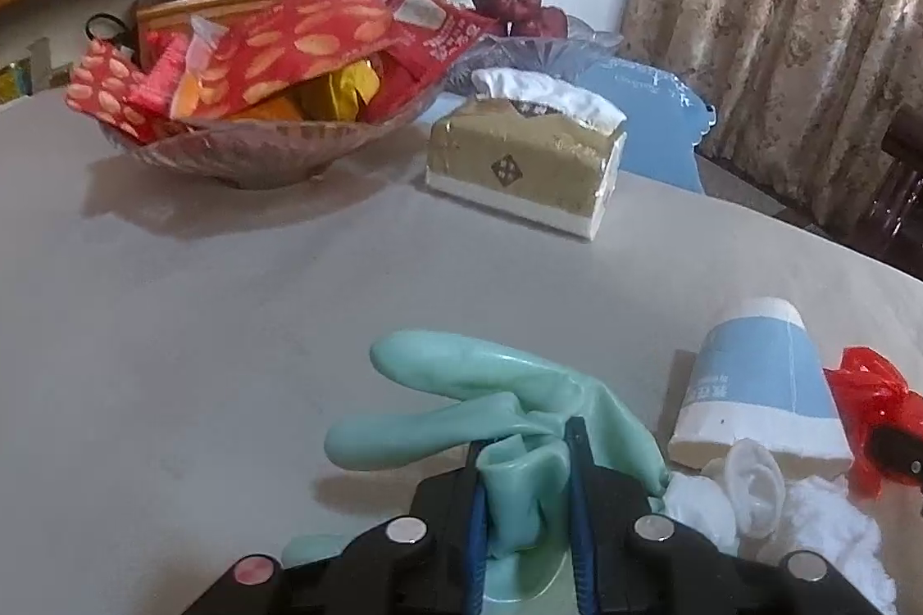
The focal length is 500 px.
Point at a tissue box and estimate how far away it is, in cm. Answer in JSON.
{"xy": [520, 158], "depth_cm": 30.0}
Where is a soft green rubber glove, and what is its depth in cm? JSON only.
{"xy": [511, 395], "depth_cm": 12.0}
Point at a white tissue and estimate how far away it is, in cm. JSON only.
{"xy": [693, 502], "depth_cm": 12.0}
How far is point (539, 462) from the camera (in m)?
0.10
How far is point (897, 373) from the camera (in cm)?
21.1
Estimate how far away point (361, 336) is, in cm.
22.2
